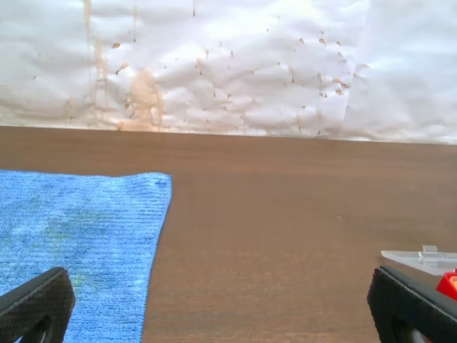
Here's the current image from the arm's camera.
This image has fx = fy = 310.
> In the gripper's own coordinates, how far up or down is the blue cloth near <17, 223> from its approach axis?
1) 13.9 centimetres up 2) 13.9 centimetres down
2
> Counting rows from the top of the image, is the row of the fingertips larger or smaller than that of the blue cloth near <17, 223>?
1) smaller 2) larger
2
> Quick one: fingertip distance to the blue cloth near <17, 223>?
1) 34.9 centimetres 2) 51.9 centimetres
1
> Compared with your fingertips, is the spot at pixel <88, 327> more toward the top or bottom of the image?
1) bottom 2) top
1
